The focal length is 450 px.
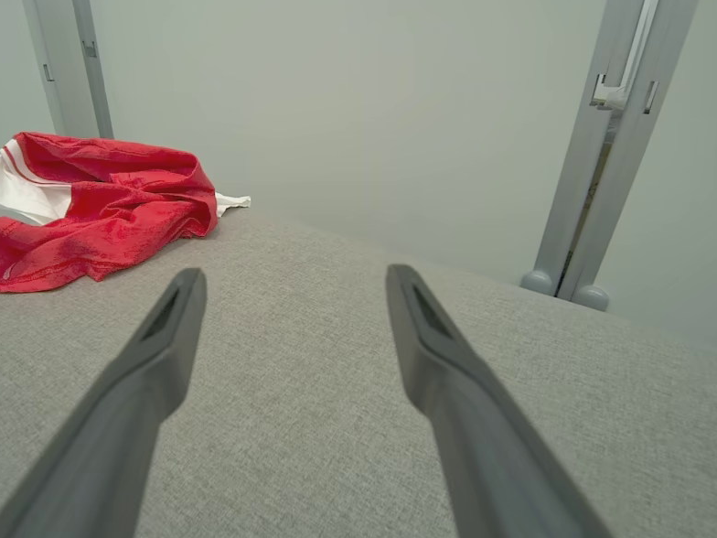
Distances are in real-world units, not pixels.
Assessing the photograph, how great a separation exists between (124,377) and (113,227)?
0.335m

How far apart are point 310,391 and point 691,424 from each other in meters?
0.205

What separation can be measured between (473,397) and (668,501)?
20.7 centimetres

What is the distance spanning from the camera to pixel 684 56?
1.661ft

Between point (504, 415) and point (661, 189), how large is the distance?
602 mm

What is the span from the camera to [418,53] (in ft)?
2.012

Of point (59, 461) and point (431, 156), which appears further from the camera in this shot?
point (431, 156)

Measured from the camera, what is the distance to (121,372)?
0.240 feet

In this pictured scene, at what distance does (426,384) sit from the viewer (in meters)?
0.088

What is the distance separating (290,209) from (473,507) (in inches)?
31.02

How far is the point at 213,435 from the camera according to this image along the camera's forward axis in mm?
228

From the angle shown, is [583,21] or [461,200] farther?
[461,200]

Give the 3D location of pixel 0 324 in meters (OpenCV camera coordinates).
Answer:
(-0.256, 0.041, 0.286)

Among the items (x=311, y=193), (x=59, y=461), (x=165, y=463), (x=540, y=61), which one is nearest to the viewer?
(x=59, y=461)

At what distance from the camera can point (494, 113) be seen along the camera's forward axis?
60.8 cm

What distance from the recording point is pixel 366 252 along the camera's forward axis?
425 mm

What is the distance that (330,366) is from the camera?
27.9cm

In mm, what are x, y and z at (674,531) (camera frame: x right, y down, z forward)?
(132, 111, 214)

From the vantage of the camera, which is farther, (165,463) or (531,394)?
(531,394)

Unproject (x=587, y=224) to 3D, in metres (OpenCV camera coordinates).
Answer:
(0.289, -0.058, 0.628)

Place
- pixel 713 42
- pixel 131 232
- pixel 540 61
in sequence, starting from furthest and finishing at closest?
pixel 540 61 > pixel 713 42 > pixel 131 232

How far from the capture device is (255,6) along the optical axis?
68.6 centimetres

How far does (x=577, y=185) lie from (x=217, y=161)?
24.41 inches
